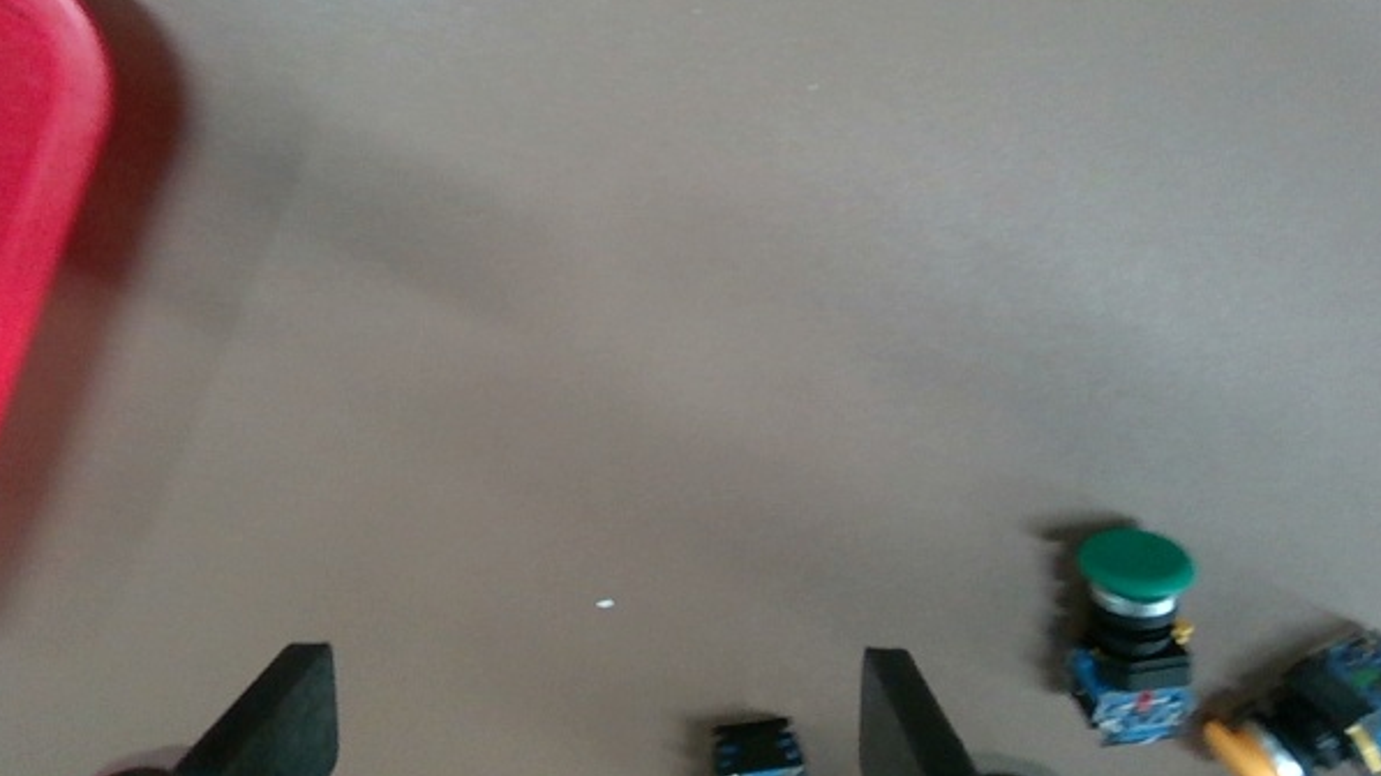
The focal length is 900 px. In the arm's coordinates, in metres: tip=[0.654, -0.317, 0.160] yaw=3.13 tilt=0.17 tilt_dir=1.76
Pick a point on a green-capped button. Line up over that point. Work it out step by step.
Green-capped button: at (1128, 562)
Spot straight below the gripper: (610, 419)
Offset right in the image ≈ 0.188 m
Offset up in the image ≈ -0.055 m
Image right, in the arm's axes = (cos(yaw), sin(yaw)) = (cos(3.13), sin(3.13)) = (-1.000, 0.012)
Image up, in the arm's axes = (-sin(yaw), cos(yaw)) = (-0.012, -1.000)
Move = offset right × image right + offset up × image up = 0.188 × (-1.000, 0.012) + (-0.055) × (-0.012, -1.000) = (-0.187, 0.057) m
New position = tip + move = (0.654, -0.317) + (-0.187, 0.057) = (0.467, -0.260) m
Distance to move = √((-0.187)² + 0.057²) = 0.195 m
Already lined up (within 0.02 m)? 0.195 ≥ 0.02, so no
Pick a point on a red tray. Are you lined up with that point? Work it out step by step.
Red tray: at (10, 75)
Spot straight below the gripper: (610, 419)
Offset right in the image ≈ -0.185 m
Offset up in the image ≈ 0.124 m
Image right, in the arm's axes = (cos(yaw), sin(yaw)) = (cos(3.13), sin(3.13)) = (-1.000, 0.012)
Image up, in the arm's axes = (-sin(yaw), cos(yaw)) = (-0.012, -1.000)
Move = offset right × image right + offset up × image up = -0.185 × (-1.000, 0.012) + 0.124 × (-0.012, -1.000) = (0.184, -0.126) m
New position = tip + move = (0.654, -0.317) + (0.184, -0.126) = (0.838, -0.443) m
Distance to move = √(0.184² + (-0.126)²) = 0.223 m
Lined up (within 0.02 m)? 0.223 ≥ 0.02, so no
